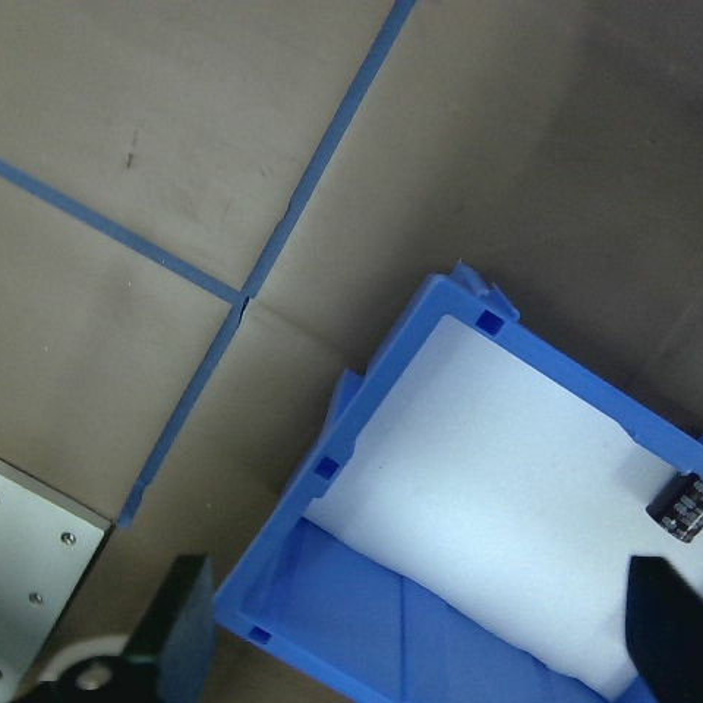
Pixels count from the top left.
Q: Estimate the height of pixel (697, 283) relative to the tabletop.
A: 0.0 inches
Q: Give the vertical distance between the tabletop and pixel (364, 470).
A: 1.2 inches
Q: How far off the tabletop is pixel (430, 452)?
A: 1.2 inches
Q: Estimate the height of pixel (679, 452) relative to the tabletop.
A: 5.3 inches
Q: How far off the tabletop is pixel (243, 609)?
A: 5.3 inches
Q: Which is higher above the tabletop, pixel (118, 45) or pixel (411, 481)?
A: Pixel (411, 481)
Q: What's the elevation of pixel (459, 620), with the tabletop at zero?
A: 1.6 inches
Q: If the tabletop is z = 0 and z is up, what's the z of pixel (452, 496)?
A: 1.2 inches
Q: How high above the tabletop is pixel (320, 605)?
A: 3.9 inches
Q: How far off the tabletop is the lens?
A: 16.3 inches
